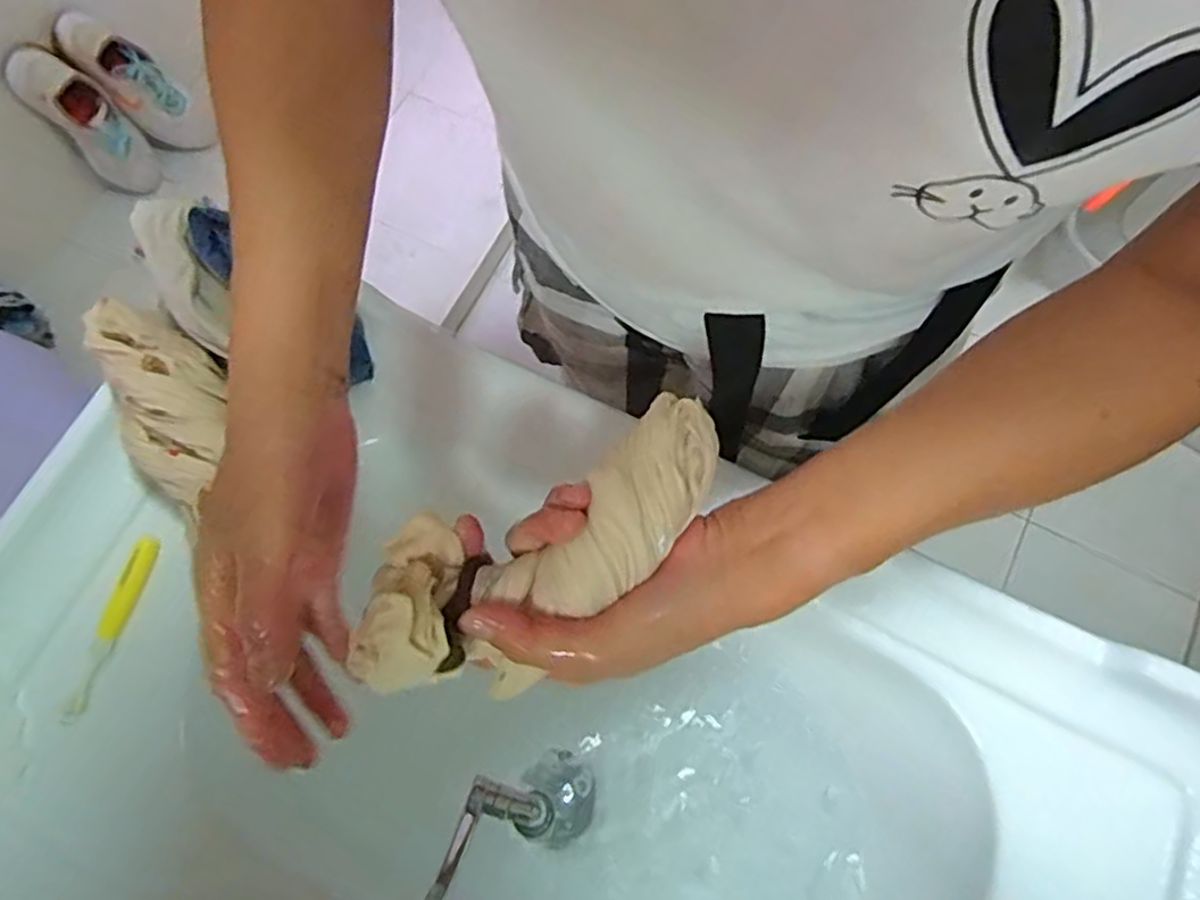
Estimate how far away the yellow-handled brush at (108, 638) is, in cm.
49.5
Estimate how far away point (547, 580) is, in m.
0.301
